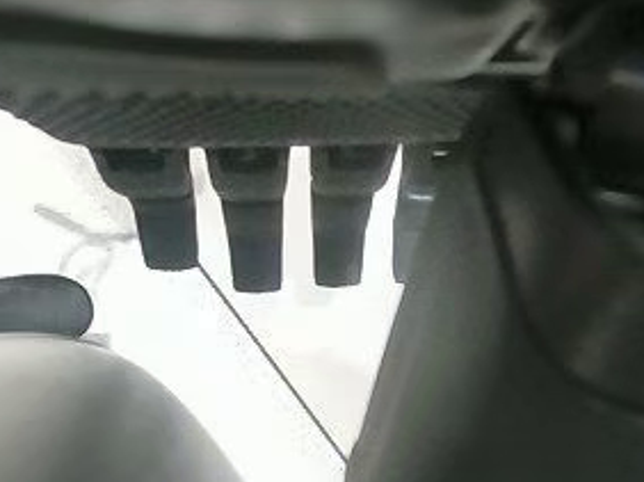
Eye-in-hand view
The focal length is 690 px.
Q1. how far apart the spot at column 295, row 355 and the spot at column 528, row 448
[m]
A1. 0.510 m

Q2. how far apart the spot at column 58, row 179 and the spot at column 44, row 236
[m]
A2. 0.054 m

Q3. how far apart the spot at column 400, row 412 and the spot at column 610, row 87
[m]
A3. 0.031 m

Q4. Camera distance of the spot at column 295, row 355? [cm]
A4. 55.4 cm

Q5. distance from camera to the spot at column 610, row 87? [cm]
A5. 5.1 cm

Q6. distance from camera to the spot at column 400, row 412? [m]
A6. 0.061 m

